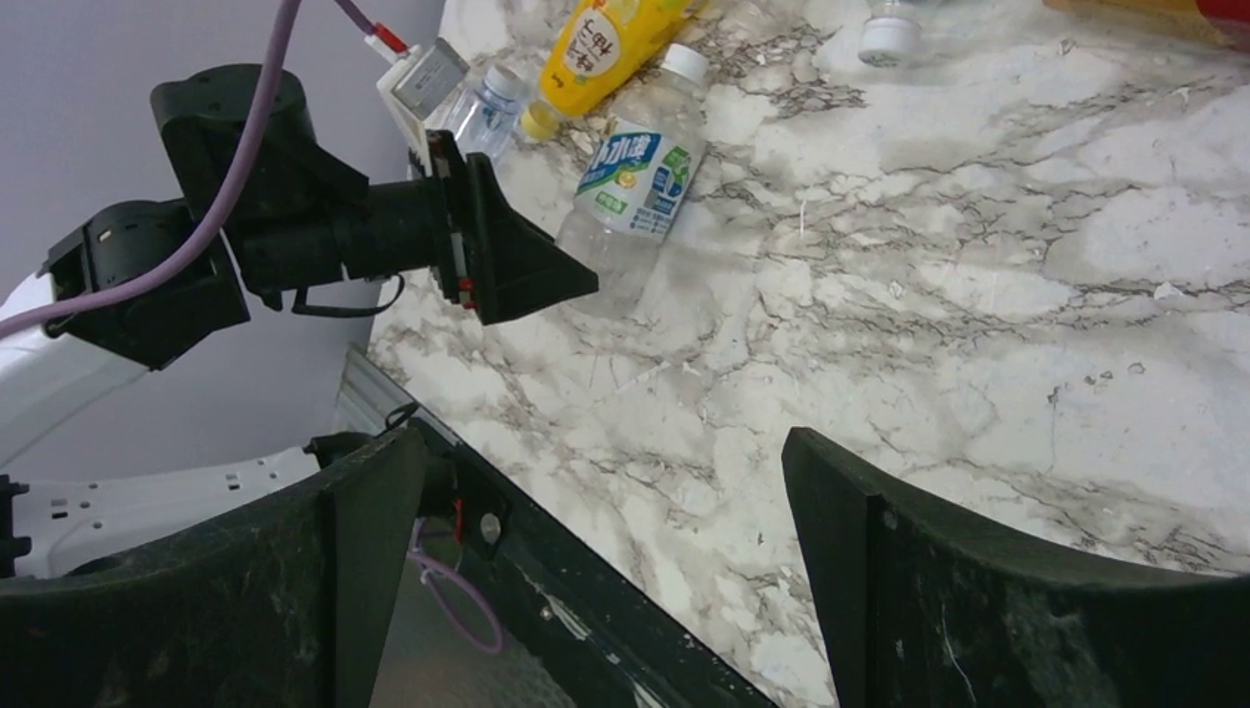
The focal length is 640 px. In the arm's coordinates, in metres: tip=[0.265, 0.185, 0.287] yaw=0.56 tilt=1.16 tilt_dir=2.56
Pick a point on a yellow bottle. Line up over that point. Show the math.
Yellow bottle: at (596, 40)
Going straight down, the gripper lands at: (955, 429)
Gap right in the picture ≈ -0.212 m
Gap up in the picture ≈ 0.289 m
Picture right, in the arm's axes = (cos(yaw), sin(yaw)) = (cos(0.56), sin(0.56)) = (0.847, 0.531)
Picture up, in the arm's axes = (-sin(yaw), cos(yaw)) = (-0.531, 0.847)
Move = gap right × picture right + gap up × picture up = -0.212 × (0.847, 0.531) + 0.289 × (-0.531, 0.847) = (-0.333, 0.132) m
Target = tip + move = (0.265, 0.185) + (-0.333, 0.132) = (-0.068, 0.317) m
Length of the move = √((-0.333)² + 0.132²) = 0.358 m
Lined up before moving (within 0.02 m)? 0.358 ≥ 0.02, so no
